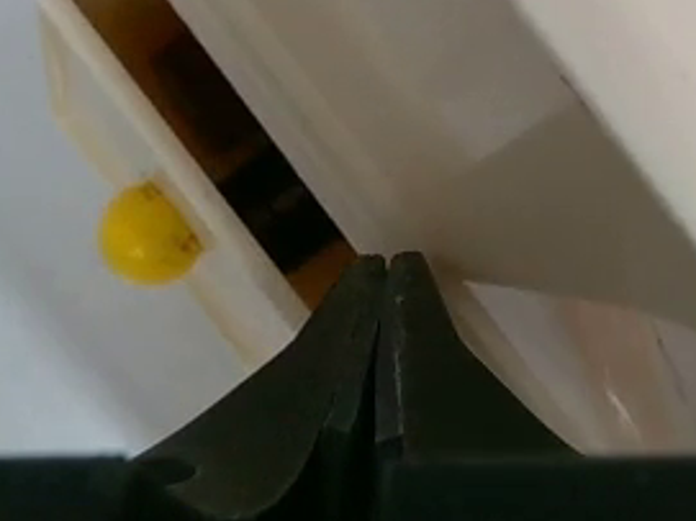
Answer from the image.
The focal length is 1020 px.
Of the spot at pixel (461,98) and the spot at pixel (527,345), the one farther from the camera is the spot at pixel (527,345).
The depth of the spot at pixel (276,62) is 145 millimeters.
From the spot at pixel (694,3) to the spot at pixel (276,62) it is 73 millimeters.
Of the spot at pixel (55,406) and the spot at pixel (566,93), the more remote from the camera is the spot at pixel (55,406).
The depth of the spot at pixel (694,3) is 85 millimeters.
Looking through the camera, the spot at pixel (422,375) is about 98 millimeters away.
